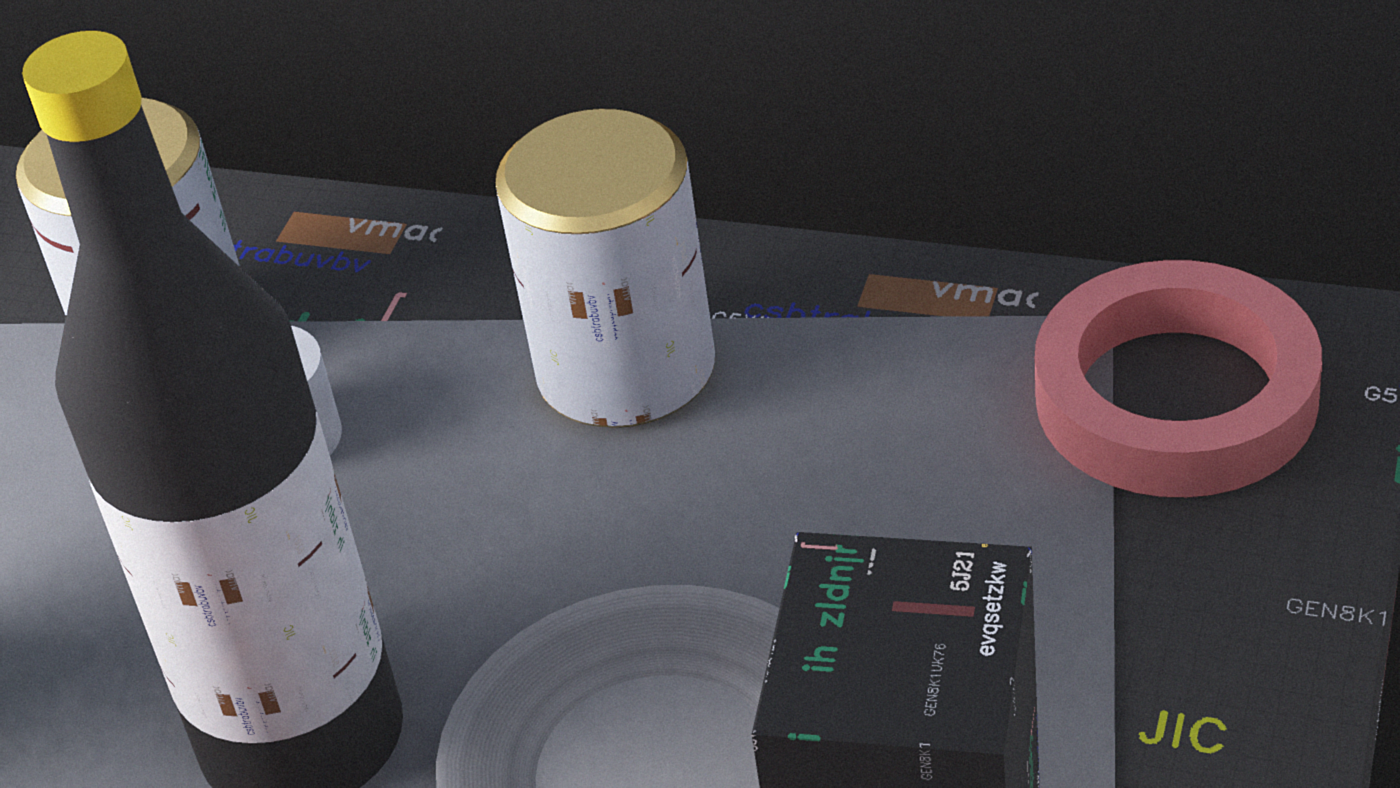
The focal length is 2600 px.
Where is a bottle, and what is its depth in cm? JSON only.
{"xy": [207, 457], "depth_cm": 80.4}
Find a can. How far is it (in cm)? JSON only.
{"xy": [608, 266], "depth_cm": 98.4}
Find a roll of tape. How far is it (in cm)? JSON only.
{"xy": [1178, 445], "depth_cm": 97.2}
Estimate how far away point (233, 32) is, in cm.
151.0
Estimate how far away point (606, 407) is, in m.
1.035
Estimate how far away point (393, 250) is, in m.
1.148
